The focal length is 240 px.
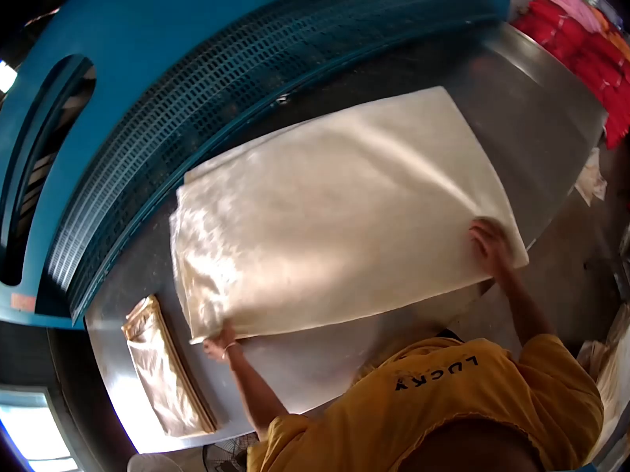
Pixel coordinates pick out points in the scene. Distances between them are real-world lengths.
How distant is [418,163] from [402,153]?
0.157 feet

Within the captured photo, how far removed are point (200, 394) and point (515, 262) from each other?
37.13 inches

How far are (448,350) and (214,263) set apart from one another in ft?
1.870

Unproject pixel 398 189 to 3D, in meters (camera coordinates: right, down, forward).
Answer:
(0.199, -0.114, 0.555)

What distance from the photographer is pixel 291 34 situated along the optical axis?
2.111ft

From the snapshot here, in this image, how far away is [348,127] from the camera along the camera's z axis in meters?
0.611

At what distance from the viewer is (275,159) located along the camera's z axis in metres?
0.631

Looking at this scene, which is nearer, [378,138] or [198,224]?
[378,138]

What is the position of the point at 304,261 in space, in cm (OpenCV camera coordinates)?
(-2.3, 5.7, 54.1)

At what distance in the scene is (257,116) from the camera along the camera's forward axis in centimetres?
75.7

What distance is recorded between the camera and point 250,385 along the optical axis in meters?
0.408

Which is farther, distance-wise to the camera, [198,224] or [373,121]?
[198,224]

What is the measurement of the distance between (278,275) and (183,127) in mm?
637

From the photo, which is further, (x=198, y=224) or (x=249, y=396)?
(x=198, y=224)

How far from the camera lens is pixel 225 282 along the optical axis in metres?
0.590

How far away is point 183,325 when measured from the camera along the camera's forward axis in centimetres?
63.3

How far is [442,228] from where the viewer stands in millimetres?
505

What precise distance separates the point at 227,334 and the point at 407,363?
0.408 meters

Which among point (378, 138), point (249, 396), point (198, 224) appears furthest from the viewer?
point (198, 224)

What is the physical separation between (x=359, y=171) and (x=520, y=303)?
18.93 inches

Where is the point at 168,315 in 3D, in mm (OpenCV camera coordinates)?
(-489, 260, 665)

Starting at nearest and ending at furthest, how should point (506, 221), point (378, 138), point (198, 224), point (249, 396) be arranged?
point (249, 396) → point (506, 221) → point (378, 138) → point (198, 224)

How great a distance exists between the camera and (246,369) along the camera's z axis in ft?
1.447
